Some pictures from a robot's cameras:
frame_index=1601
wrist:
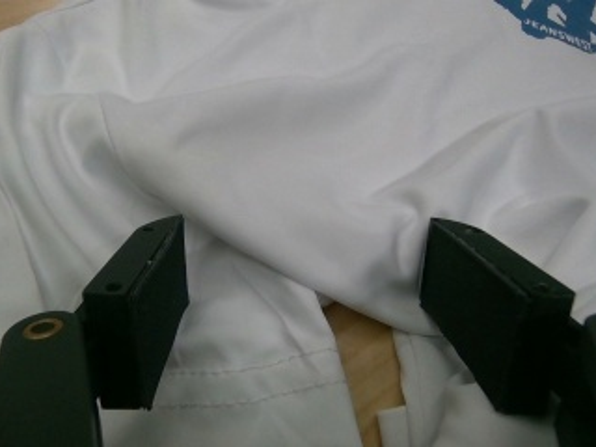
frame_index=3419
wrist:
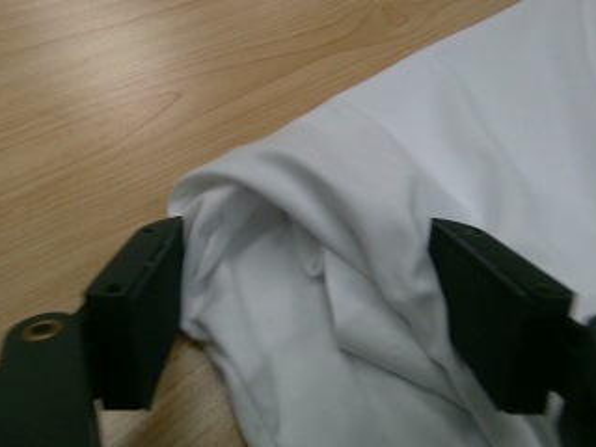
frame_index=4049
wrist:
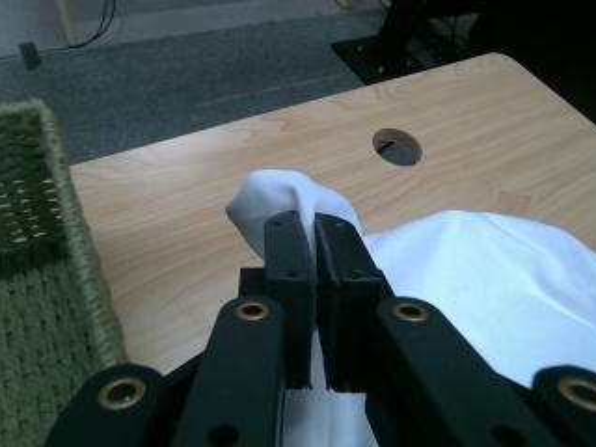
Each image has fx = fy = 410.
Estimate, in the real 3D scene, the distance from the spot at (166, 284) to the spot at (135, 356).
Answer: Around 0.052 meters.
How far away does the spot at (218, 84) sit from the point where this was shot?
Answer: Around 1.344 meters.
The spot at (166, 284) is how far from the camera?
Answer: Around 0.275 meters.
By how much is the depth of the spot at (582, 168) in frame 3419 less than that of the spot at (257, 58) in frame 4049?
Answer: 1.328 meters.
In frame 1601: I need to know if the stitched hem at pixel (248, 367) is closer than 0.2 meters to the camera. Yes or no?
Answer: Yes.
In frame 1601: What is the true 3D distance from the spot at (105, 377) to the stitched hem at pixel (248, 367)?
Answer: Around 0.029 meters.
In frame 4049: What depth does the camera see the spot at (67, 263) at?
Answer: Around 0.262 meters.
